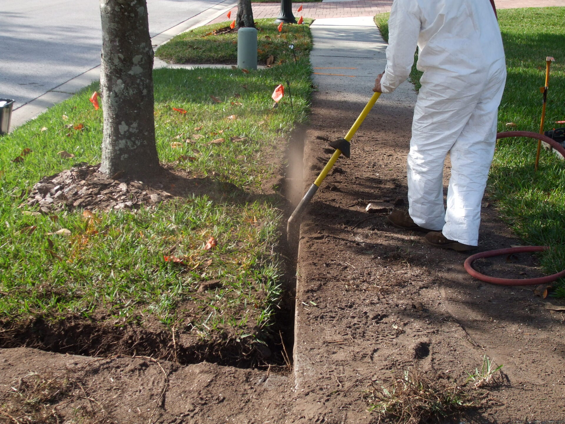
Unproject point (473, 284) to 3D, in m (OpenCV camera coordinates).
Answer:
(1.16, 0.44, 2.95)

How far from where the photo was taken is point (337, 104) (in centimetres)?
636

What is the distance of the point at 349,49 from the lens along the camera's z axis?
9.93 metres

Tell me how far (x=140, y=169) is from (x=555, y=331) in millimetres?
3024

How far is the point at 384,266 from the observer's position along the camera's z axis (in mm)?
3088

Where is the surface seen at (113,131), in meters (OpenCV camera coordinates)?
(-1.29, -0.62, 3.71)

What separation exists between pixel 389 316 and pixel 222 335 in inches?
35.5

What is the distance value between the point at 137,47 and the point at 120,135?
0.66 m

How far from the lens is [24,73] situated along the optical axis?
7855 mm

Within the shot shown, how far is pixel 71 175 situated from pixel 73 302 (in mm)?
1526

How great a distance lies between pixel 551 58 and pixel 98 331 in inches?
140

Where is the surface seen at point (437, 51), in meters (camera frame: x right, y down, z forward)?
(0.93, -0.96, 2.92)

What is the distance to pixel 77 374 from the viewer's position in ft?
7.19

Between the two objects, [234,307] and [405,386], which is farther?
[234,307]

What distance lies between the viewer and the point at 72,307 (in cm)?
258

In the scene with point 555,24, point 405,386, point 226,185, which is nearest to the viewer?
point 405,386

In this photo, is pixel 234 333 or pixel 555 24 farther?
pixel 555 24

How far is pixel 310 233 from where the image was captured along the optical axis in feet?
11.3

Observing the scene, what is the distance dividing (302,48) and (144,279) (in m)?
7.80

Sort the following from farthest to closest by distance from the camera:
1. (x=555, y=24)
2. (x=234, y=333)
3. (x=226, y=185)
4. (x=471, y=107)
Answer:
1. (x=555, y=24)
2. (x=226, y=185)
3. (x=471, y=107)
4. (x=234, y=333)

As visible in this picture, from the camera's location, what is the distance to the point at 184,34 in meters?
11.4

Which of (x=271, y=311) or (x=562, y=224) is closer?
(x=271, y=311)

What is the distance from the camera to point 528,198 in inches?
152
